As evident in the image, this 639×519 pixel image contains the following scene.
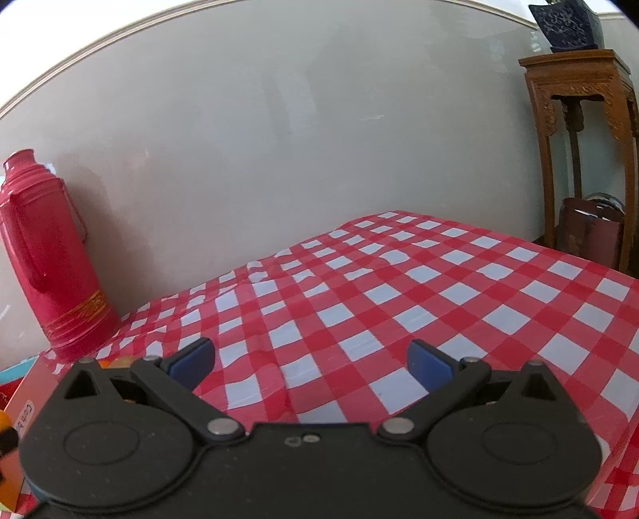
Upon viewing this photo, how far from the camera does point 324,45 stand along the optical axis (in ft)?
1.525

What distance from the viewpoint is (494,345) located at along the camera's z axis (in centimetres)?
18.4

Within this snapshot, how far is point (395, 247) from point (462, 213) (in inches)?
14.90

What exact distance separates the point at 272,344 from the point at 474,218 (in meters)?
0.634

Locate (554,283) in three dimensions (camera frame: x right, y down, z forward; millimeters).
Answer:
(229, 11, 212)

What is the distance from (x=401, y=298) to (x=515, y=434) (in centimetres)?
24.5

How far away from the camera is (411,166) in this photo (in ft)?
1.925

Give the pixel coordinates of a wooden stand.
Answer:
(574, 79)

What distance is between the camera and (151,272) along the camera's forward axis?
49.7 centimetres

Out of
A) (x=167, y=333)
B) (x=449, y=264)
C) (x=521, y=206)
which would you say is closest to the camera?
(x=449, y=264)

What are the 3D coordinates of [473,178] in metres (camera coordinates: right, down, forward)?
(0.407, -0.233, 0.641)

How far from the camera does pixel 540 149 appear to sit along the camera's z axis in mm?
574

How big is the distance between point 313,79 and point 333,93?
4.9cm

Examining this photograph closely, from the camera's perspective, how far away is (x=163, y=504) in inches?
1.29

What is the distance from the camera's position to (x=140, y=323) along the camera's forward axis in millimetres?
417

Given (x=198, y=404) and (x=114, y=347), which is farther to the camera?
(x=114, y=347)

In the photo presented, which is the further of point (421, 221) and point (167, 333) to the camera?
point (421, 221)

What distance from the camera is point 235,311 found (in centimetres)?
36.4
